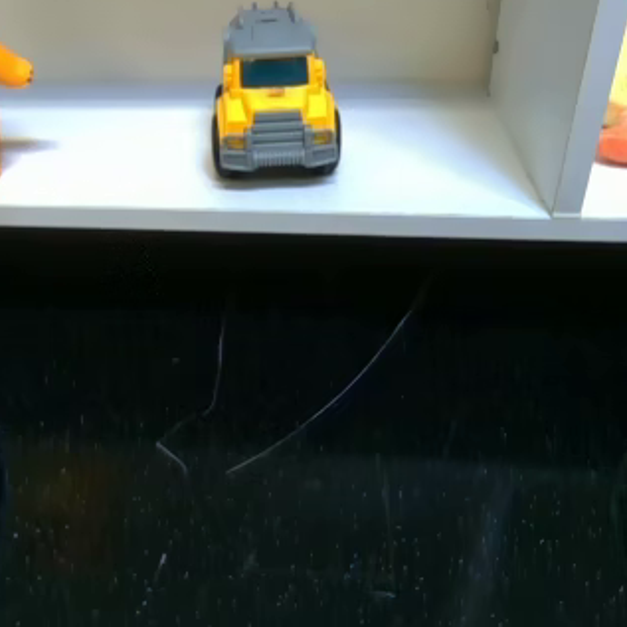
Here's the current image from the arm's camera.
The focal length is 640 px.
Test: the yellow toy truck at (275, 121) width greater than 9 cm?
nope
